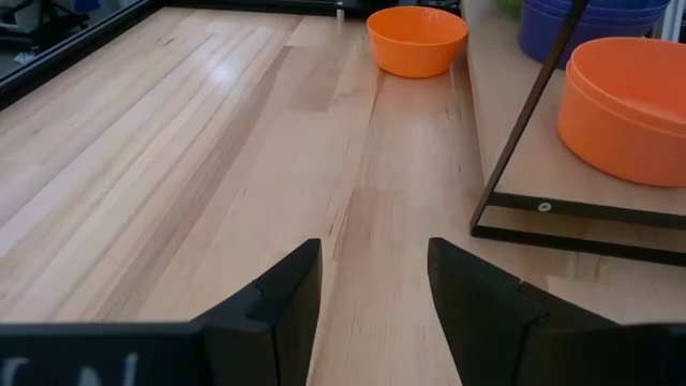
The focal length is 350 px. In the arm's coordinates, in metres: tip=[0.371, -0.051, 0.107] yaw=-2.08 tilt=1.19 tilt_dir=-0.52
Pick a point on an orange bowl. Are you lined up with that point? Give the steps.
Orange bowl: at (418, 33)
Going straight down, the gripper lands: below the image
Error right in the image ~ 0.084 m
Error up in the image ~ 0.411 m
Image right, in the arm's axes = (cos(yaw), sin(yaw)) = (cos(-2.08), sin(-2.08)) = (-0.487, -0.873)
Image up, in the arm's axes = (-sin(yaw), cos(yaw)) = (0.873, -0.487)
Move = error right * image right + error up * image up = 0.084 * (-0.487, -0.873) + 0.411 * (0.873, -0.487) = (0.318, -0.273) m
Goal = tip + move = (0.371, -0.051) + (0.318, -0.273) = (0.689, -0.324) m
Distance to move = sqrt(0.318**2 + (-0.273)**2) = 0.419 m
Lined up (within 0.02 m)? 0.419 >= 0.02, so no
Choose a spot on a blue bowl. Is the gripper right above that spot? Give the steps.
Blue bowl: at (539, 25)
Going straight down, the gripper lands: below the image
Error right in the image ~ 0.171 m
Error up in the image ~ 0.282 m
Image right, in the arm's axes = (cos(yaw), sin(yaw)) = (cos(-2.08), sin(-2.08)) = (-0.487, -0.873)
Image up, in the arm's axes = (-sin(yaw), cos(yaw)) = (0.873, -0.487)
Move = error right * image right + error up * image up = 0.171 * (-0.487, -0.873) + 0.282 * (0.873, -0.487) = (0.163, -0.287) m
Goal = tip + move = (0.371, -0.051) + (0.163, -0.287) = (0.534, -0.338) m
Distance to move = sqrt(0.163**2 + (-0.287)**2) = 0.330 m
Lined up (within 0.02 m)? 0.330 >= 0.02, so no
